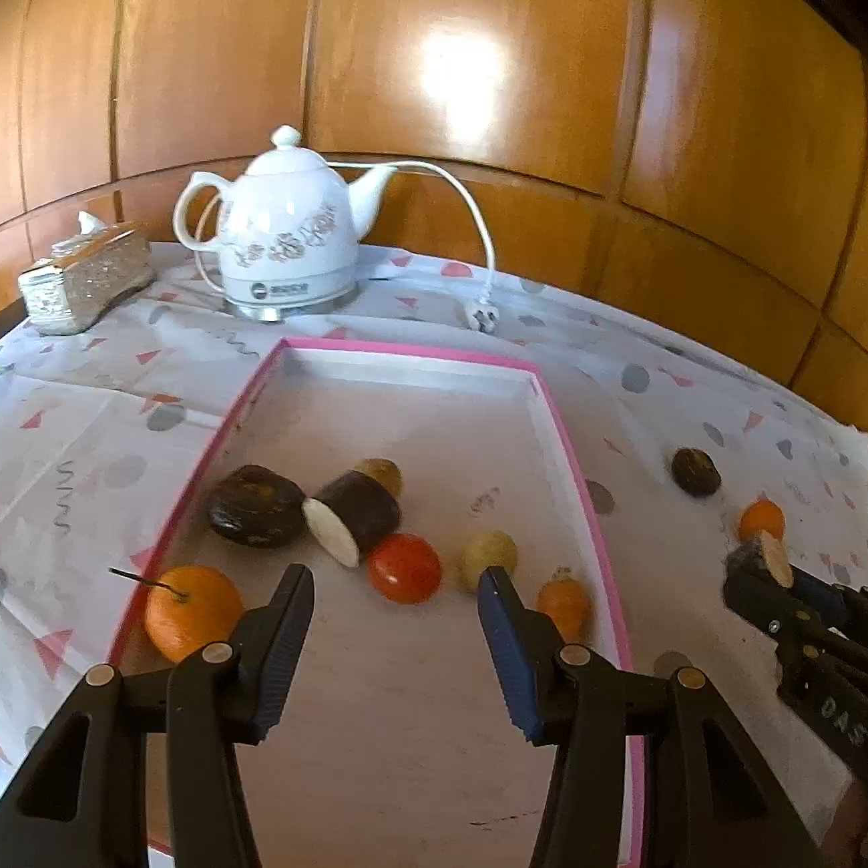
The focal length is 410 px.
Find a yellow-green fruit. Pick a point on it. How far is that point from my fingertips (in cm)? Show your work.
Where the fingertips would meet: pixel (393, 571), depth ≈ 13.1 cm
Yellow-green fruit: pixel (488, 549), depth ≈ 16.8 cm
Forward = object depth - fingertip depth = 16.8 - 13.1 = 3.7 cm
Right of the fingertips ≈ 4.0 cm
Down from the fingertips ≈ 0.1 cm
Total distance = √(forward² + right² + down²) = √(3.7² + 4.0² + 0.1²) = 5.4 cm
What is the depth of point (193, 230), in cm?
50.7
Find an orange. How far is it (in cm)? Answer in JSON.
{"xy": [198, 616], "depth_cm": 12.5}
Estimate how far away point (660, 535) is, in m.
0.213
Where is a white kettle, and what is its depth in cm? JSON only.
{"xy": [291, 224], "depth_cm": 31.7}
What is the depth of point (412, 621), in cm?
16.5
